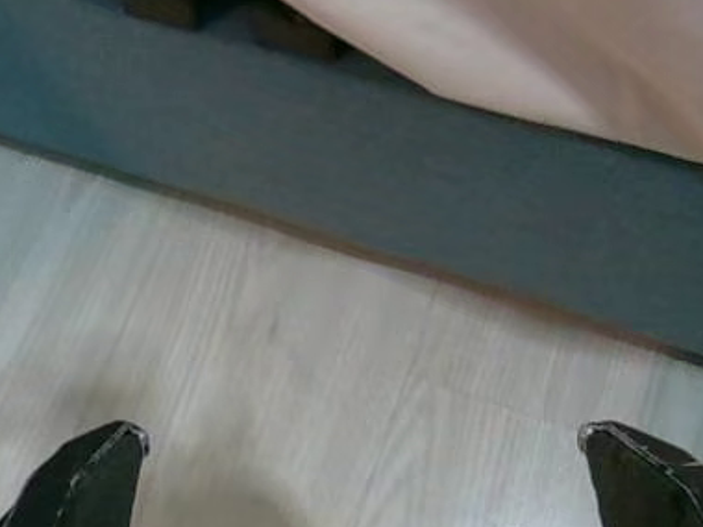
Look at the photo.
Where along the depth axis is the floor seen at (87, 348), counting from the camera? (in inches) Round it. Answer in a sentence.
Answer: The camera sees the floor seen at (87, 348) at a depth of 20 inches.
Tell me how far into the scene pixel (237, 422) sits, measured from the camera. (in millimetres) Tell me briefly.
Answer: Pixel (237, 422) lies at roughly 471 millimetres from the camera.
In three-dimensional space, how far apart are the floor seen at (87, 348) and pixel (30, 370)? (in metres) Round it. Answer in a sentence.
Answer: Between the floor seen at (87, 348) and pixel (30, 370), the distance is 0.04 metres.
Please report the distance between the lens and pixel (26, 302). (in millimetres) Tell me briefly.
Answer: The camera sees pixel (26, 302) at a depth of 512 millimetres.
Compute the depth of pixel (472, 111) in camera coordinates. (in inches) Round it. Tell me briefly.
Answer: The z-distance from the camera to pixel (472, 111) is 11 inches.
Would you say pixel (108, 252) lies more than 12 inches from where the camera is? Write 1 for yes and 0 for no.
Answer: 1
